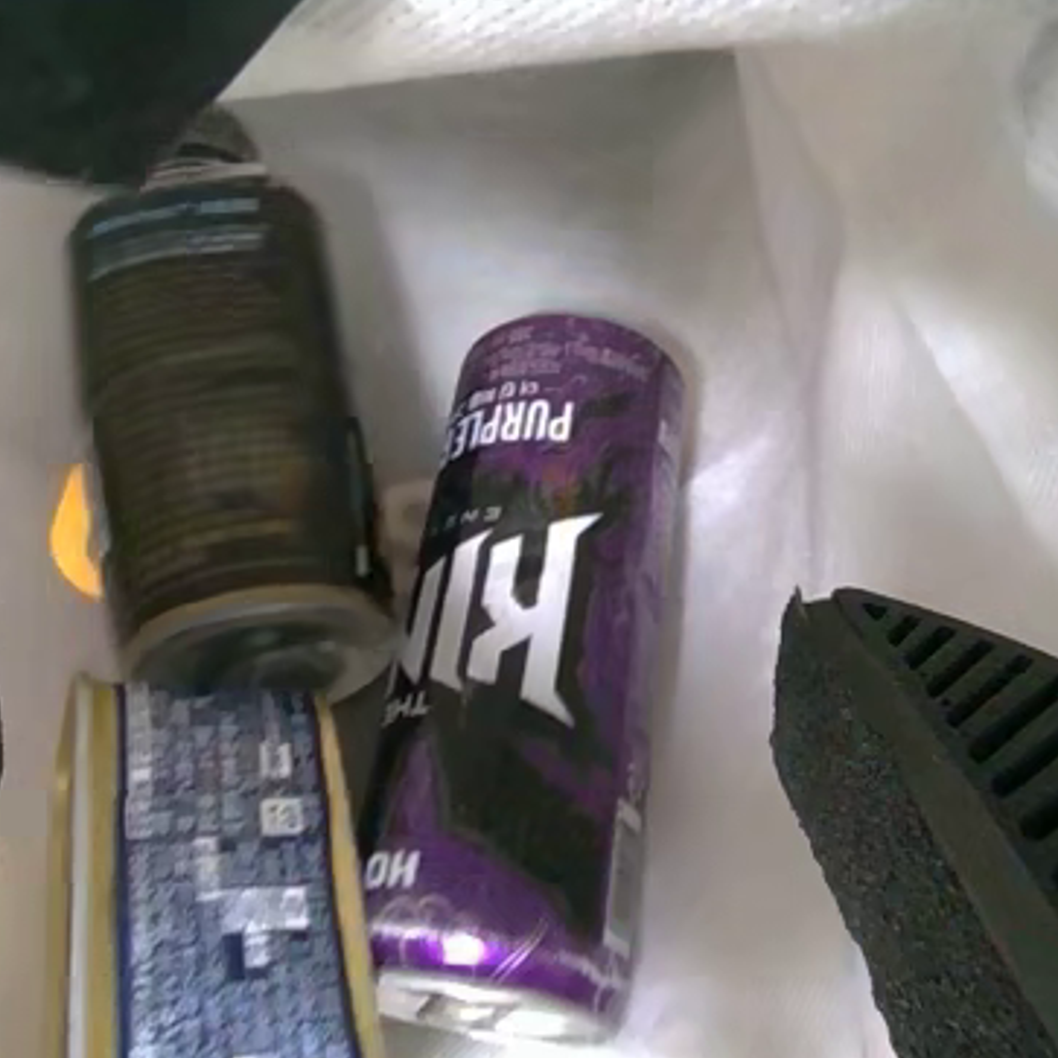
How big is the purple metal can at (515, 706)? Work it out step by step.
True span ≈ 15.1 cm
Edge pixels: (486, 1032), (552, 315)
Apparent span = √((552 − 486)² + (1032 − 315)²) = 720 px
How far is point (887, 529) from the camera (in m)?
0.294
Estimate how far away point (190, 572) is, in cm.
22.9
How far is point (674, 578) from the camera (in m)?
0.290
